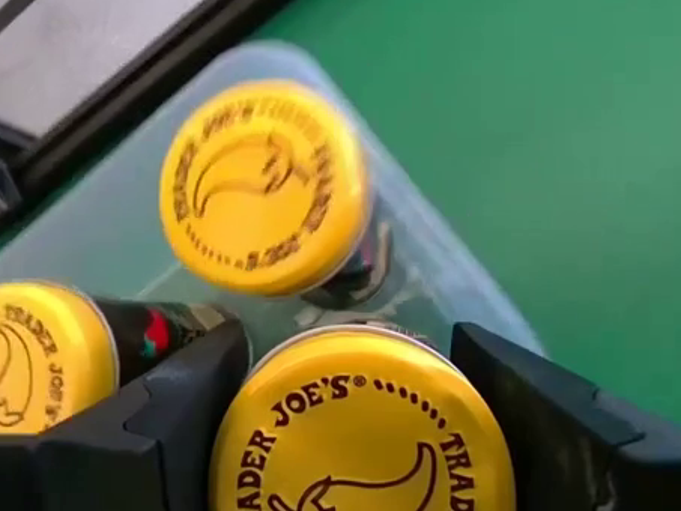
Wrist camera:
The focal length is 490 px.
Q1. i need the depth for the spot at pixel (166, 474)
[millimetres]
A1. 59 millimetres.

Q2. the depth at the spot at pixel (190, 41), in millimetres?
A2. The spot at pixel (190, 41) sits about 230 millimetres away.

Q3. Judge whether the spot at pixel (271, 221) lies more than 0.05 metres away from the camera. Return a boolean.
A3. true

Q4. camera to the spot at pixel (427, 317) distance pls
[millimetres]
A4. The camera is 205 millimetres from the spot at pixel (427, 317).

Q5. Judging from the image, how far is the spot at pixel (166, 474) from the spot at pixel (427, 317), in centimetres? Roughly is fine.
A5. It's about 16 centimetres.

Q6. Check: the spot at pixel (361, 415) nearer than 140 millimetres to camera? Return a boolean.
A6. true

